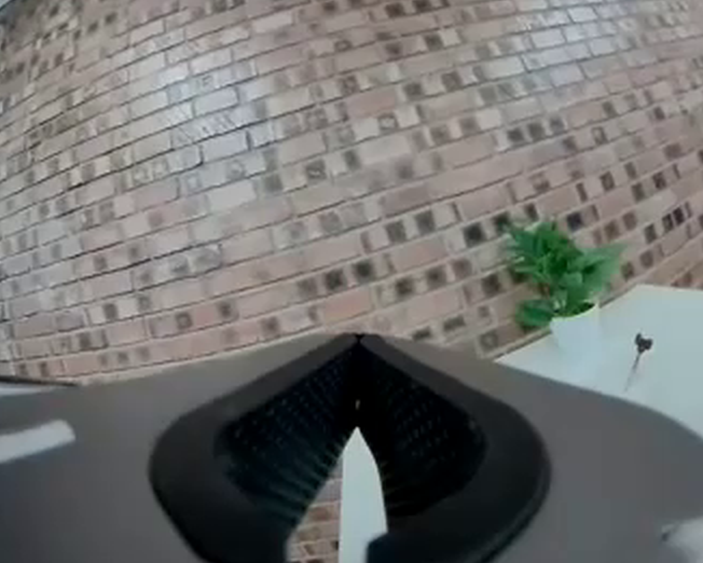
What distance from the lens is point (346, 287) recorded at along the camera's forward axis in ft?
2.357

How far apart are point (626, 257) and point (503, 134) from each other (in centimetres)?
46.9

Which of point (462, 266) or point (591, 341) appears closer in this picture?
point (591, 341)

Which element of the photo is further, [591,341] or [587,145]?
[587,145]

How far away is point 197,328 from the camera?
0.736 metres

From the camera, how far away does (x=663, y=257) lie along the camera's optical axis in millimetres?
701

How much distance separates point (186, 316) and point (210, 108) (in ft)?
1.615

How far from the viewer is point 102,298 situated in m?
0.733

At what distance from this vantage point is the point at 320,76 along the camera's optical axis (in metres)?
0.653

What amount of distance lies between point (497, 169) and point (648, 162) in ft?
1.616

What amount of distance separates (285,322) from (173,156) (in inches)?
18.52

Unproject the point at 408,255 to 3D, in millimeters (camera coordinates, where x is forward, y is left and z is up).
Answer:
(707, -124, 54)

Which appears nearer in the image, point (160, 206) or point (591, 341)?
point (591, 341)

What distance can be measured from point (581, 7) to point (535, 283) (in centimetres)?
84.3

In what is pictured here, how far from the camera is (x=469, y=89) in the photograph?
2.137ft

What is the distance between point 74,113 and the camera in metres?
0.669

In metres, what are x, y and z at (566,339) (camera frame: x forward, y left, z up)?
(0.580, -0.408, -0.134)

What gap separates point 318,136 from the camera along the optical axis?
0.674 meters

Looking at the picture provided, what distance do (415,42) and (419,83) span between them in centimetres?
11.8

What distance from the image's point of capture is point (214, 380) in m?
0.082

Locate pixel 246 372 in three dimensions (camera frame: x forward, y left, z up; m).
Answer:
(0.090, 0.028, -0.025)
